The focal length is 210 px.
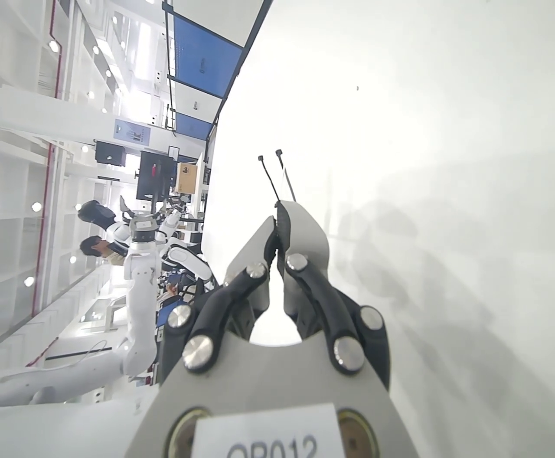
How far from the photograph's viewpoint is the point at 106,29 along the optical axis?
14.732 feet

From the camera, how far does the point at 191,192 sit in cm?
195.5

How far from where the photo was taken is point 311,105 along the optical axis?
203 mm

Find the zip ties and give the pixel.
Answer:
(270, 177)

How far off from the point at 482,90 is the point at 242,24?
11.247 feet

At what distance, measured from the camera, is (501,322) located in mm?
70

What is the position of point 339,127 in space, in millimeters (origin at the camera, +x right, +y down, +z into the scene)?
(48, -75, 160)

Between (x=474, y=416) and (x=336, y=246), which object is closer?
(x=474, y=416)

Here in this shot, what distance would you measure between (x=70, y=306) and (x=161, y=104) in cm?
527.4

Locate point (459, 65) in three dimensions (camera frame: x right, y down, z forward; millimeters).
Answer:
(82, -71, 90)

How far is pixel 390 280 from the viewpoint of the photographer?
10.7cm

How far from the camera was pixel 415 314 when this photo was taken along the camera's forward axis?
95 millimetres

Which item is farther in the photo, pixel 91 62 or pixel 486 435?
pixel 91 62

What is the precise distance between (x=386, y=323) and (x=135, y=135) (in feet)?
20.186

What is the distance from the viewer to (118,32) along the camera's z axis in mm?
4668

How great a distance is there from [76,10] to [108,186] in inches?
152.14

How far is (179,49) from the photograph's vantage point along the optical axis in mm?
2773

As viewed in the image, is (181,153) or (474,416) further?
(181,153)
